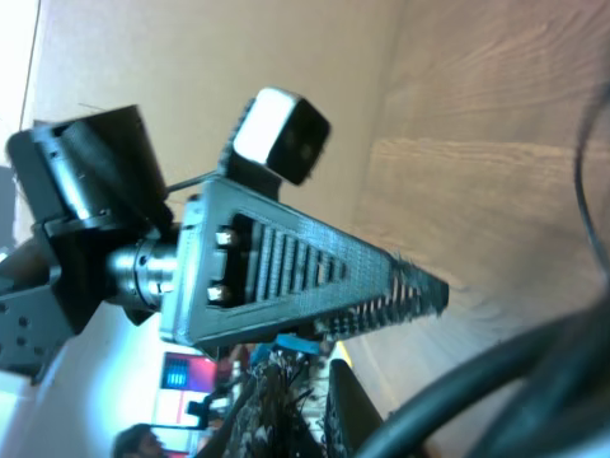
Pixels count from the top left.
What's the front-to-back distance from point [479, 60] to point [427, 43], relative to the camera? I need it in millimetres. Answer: 169 millimeters
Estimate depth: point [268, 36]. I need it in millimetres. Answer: 804 millimeters
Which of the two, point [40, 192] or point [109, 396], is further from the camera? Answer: point [109, 396]
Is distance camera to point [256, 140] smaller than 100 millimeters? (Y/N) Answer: N
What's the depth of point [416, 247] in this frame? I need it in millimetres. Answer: 602 millimeters
